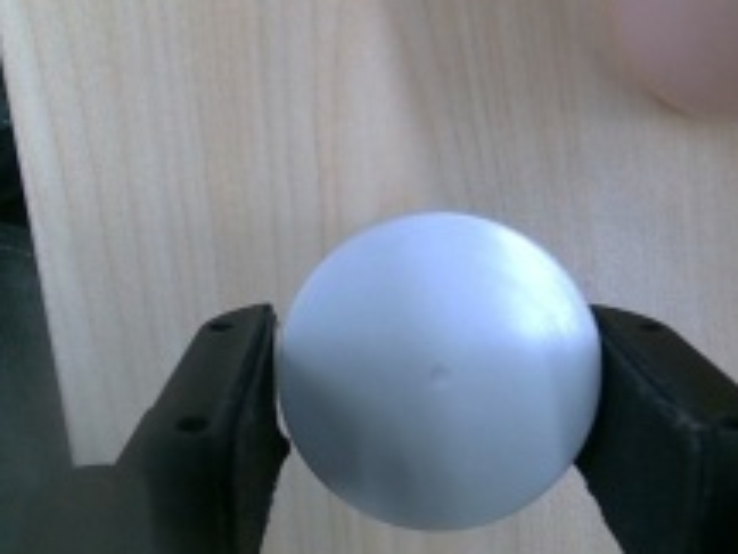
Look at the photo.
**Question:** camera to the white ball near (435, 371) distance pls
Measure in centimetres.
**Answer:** 8.7cm.

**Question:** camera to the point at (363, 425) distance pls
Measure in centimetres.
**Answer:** 8.9cm.

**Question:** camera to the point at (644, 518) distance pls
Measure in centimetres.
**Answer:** 7.9cm.

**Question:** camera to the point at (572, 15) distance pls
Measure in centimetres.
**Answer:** 14.2cm.

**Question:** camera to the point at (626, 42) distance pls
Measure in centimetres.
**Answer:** 14.2cm.

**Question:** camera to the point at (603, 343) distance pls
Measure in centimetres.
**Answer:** 9.2cm.

